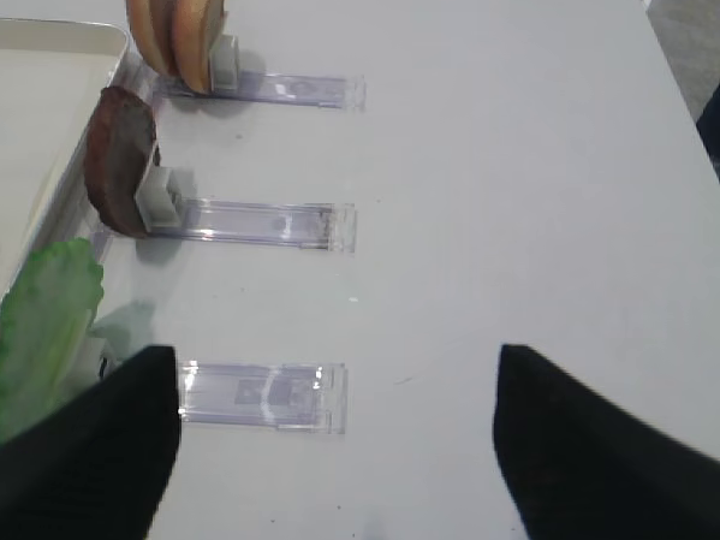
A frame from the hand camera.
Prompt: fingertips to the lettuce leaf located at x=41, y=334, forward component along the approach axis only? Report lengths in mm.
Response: Around 131 millimeters forward.

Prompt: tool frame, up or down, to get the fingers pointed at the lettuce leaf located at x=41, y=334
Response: Move down.

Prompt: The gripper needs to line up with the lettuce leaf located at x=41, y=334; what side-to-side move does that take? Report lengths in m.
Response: Roughly 0.132 meters left.

